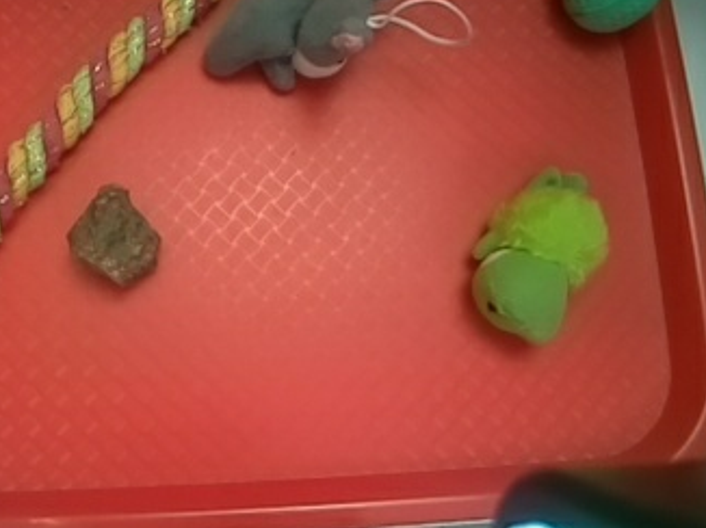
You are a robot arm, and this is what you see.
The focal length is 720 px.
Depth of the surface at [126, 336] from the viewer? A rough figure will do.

From the lens, the surface at [126, 336] is about 0.28m away.

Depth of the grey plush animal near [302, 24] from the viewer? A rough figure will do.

From the lens, the grey plush animal near [302, 24] is about 0.28m away.

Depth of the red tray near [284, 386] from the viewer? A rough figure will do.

From the lens, the red tray near [284, 386] is about 0.29m away.

